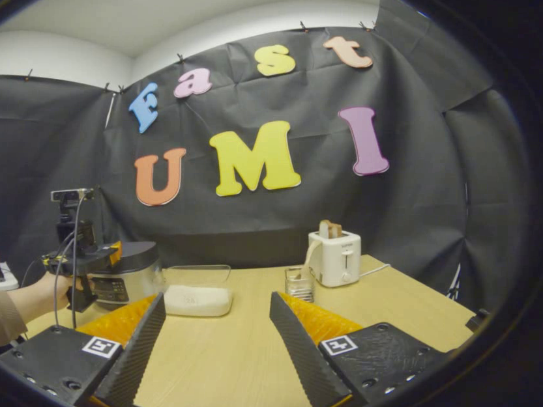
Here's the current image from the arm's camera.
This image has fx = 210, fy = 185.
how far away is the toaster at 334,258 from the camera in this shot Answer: roughly 23.2 in
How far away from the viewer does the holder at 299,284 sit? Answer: roughly 21.3 in
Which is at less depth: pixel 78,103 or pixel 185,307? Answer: pixel 185,307
